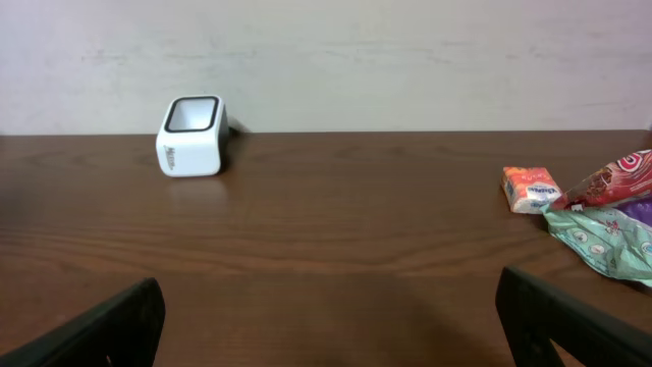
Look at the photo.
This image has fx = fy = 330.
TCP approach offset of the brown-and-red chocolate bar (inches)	9
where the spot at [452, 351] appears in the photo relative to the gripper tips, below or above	below
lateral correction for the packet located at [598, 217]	right
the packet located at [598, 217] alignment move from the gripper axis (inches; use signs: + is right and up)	11, -4
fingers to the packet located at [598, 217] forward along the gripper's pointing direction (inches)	8
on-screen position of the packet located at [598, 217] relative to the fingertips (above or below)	above
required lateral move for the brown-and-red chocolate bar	right
